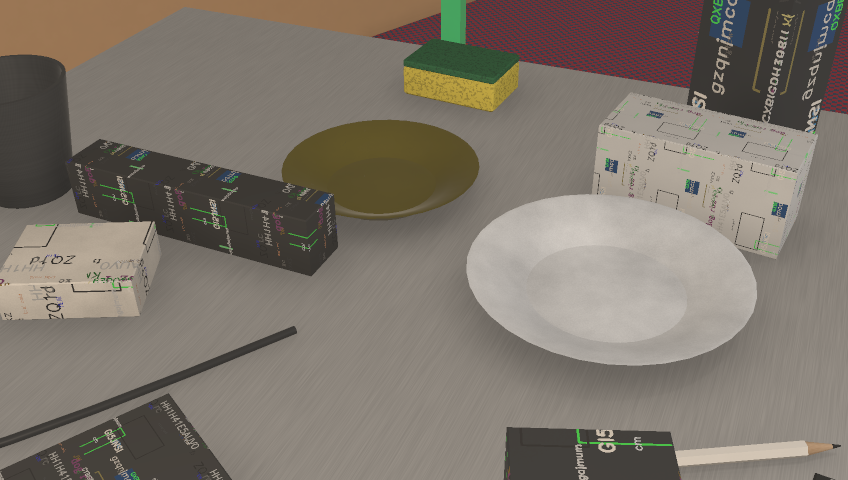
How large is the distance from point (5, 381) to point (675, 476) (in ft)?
1.270

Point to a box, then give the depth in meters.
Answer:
(206, 205), 0.620 meters

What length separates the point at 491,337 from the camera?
56.2 cm

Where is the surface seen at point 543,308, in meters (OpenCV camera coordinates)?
(0.075, 0.043, 0.578)

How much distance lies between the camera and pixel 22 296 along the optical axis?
57.0 cm

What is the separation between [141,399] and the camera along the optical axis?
521 millimetres

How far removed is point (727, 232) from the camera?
2.076ft

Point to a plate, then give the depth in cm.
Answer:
(611, 279), 60.2 cm

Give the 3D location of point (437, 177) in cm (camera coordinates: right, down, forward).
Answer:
(1.0, -4.8, 71.1)

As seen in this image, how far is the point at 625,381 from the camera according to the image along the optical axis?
1.733 feet

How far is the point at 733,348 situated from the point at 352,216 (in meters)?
0.264

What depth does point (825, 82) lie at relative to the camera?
0.688 meters

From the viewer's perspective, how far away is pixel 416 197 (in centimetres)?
68.9

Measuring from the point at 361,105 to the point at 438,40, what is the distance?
0.103m

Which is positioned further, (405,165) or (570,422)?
(405,165)

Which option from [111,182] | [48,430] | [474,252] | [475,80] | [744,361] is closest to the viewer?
[48,430]

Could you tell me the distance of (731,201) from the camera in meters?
0.620

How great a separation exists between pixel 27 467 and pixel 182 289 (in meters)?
0.200

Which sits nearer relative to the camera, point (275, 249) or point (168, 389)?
point (168, 389)
